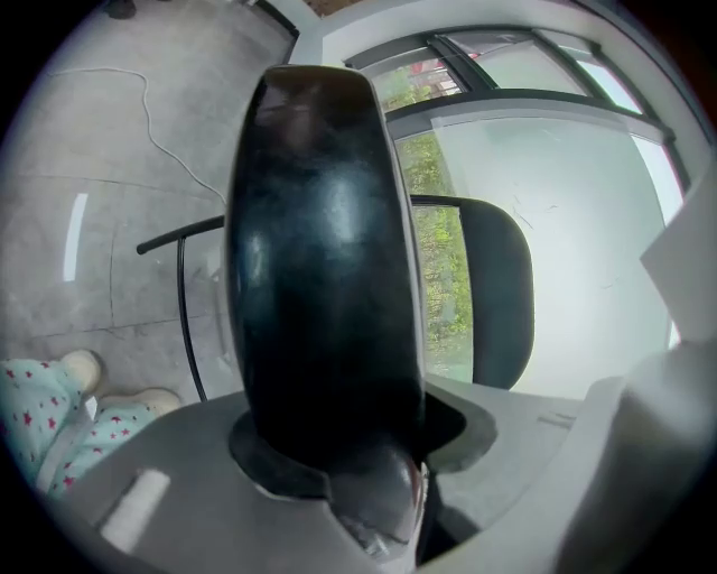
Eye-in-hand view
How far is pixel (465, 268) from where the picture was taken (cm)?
58.6 centimetres
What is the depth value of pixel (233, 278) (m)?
0.056 metres
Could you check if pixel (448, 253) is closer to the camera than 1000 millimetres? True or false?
true
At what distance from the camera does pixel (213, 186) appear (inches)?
19.7 inches
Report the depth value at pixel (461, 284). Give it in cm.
59.9 centimetres
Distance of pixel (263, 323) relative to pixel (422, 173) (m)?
0.817 metres
